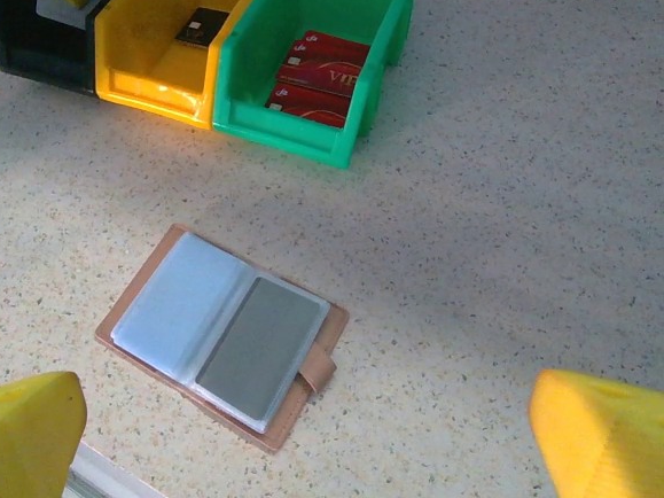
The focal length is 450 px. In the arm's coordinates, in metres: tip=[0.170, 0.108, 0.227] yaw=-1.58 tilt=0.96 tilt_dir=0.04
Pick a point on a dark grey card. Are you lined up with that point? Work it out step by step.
Dark grey card: pixel (260, 345)
Spot straight below the gripper: (330, 445)
Offset right in the image: about -0.045 m
Offset up in the image: about 0.061 m
Image right, in the arm's axes = (cos(yaw), sin(yaw)) = (cos(-1.58), sin(-1.58)) = (-0.009, -1.000)
Image up, in the arm's axes = (-sin(yaw), cos(yaw)) = (1.000, -0.009)
Move = offset right * image right + offset up * image up = -0.045 * (-0.009, -1.000) + 0.061 * (1.000, -0.009) = (0.061, 0.044) m
New position = tip + move = (0.170, 0.108) + (0.061, 0.044) = (0.231, 0.152) m
Distance to move = sqrt(0.061^2 + 0.044^2) = 0.075 m
Lined up (within 0.02 m)? 0.075 >= 0.02, so no
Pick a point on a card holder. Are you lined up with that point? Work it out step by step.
Card holder: pixel (223, 335)
Spot straight below the gripper: (330, 445)
Offset right in the image: about -0.072 m
Offset up in the image: about 0.069 m
Image right, in the arm's axes = (cos(yaw), sin(yaw)) = (cos(-1.58), sin(-1.58)) = (-0.009, -1.000)
Image up, in the arm's axes = (-sin(yaw), cos(yaw)) = (1.000, -0.009)
Move = offset right * image right + offset up * image up = -0.072 * (-0.009, -1.000) + 0.069 * (1.000, -0.009) = (0.070, 0.071) m
New position = tip + move = (0.170, 0.108) + (0.070, 0.071) = (0.240, 0.179) m
Distance to move = sqrt(0.070^2 + 0.071^2) = 0.100 m
Lined up (within 0.02 m)? 0.100 >= 0.02, so no
